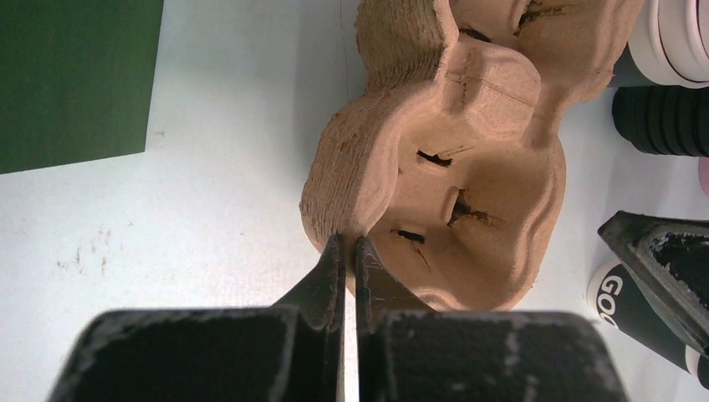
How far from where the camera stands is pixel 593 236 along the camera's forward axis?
35.7 cm

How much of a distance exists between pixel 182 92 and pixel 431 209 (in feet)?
0.54

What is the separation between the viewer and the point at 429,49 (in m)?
0.15

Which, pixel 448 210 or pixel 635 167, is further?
pixel 635 167

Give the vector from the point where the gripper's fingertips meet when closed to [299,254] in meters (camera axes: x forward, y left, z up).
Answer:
(0.110, 0.039, -0.020)

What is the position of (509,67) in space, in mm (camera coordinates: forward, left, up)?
(151, -65, 57)

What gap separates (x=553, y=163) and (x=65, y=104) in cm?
19.5

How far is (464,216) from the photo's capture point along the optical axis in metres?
0.20

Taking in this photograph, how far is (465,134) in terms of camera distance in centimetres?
16.2

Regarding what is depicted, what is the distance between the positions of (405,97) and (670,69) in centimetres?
17.4

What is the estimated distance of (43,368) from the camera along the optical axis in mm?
219

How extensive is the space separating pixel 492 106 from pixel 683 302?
0.12m

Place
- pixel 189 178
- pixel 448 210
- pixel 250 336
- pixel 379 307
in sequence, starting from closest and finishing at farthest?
pixel 250 336, pixel 379 307, pixel 448 210, pixel 189 178

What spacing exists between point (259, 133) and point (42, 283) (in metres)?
0.16

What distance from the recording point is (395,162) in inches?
5.71

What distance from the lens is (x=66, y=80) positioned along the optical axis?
11.8 centimetres

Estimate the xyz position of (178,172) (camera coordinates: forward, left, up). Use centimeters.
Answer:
(22.4, 11.1, 1.9)

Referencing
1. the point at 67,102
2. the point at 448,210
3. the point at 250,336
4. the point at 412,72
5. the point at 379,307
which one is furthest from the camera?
the point at 448,210

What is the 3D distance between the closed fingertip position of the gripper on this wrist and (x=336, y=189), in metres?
0.02

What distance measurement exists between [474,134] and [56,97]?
6.13 inches

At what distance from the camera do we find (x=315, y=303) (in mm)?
80

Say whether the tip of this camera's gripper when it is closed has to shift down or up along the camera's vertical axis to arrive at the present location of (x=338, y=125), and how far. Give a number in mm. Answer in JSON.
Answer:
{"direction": "up", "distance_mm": 53}

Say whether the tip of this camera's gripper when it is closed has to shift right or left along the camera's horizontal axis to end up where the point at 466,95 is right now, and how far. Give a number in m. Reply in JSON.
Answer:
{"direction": "right", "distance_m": 0.048}

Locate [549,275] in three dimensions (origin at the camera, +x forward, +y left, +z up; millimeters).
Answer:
(346, -188, -70)

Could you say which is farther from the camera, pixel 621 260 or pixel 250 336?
pixel 621 260

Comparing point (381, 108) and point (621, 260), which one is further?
point (621, 260)

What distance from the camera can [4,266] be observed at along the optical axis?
20.3 centimetres
